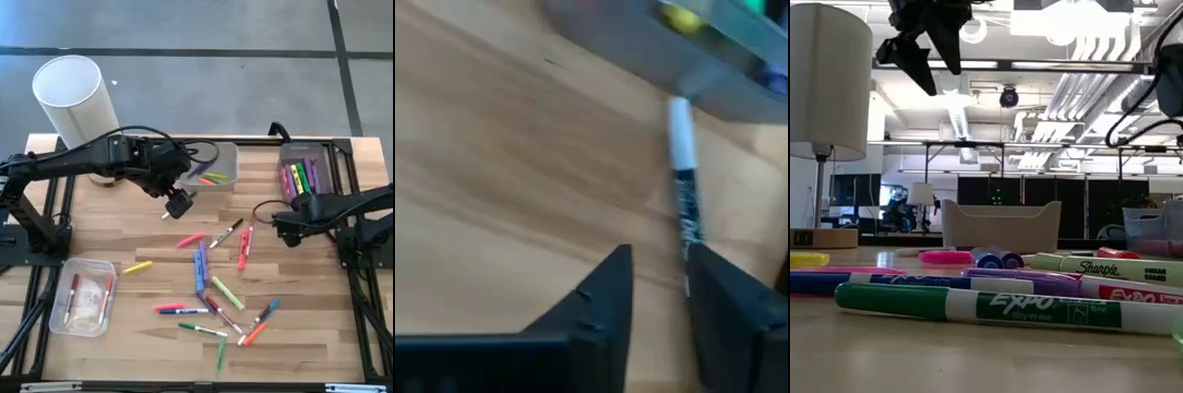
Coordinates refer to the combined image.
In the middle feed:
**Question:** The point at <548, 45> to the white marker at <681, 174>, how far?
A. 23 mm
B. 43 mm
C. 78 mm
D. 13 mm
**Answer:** C

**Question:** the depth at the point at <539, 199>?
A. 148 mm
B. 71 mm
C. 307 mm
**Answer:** A

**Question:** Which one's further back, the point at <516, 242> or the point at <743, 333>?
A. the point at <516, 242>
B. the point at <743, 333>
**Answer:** A

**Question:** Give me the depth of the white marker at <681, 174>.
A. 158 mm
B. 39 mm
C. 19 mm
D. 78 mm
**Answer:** A

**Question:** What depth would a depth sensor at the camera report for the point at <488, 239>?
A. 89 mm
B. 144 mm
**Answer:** B

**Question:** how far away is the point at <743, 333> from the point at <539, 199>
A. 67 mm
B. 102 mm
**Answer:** B

